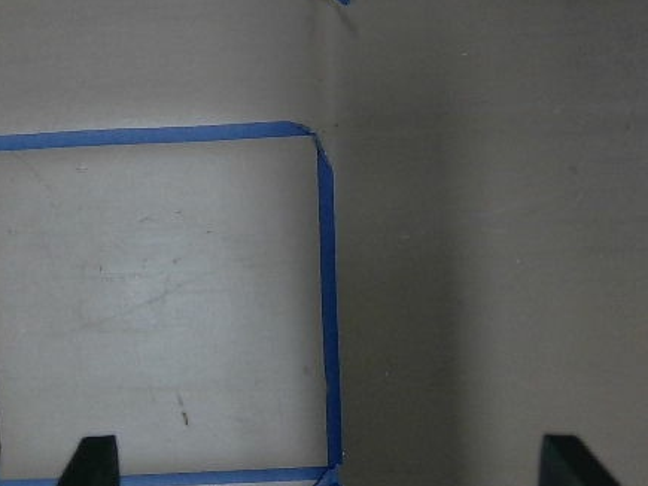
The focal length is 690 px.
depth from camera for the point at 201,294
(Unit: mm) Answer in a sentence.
The distance between the lens and the point at 201,294 is 460 mm.
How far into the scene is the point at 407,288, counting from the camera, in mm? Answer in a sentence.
In camera coordinates, the point at 407,288 has a depth of 467 mm.
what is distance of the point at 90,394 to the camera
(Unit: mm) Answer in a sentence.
Relative to the camera, the point at 90,394 sits at a depth of 470 mm.
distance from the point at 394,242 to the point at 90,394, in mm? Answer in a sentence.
As the crow flies, the point at 394,242 to the point at 90,394 is 231 mm.
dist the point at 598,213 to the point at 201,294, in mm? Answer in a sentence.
A string stretched from the point at 598,213 to the point at 201,294 would measure 266 mm.
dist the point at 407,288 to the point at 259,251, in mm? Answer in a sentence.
Between the point at 407,288 and the point at 259,251, the distance is 101 mm.
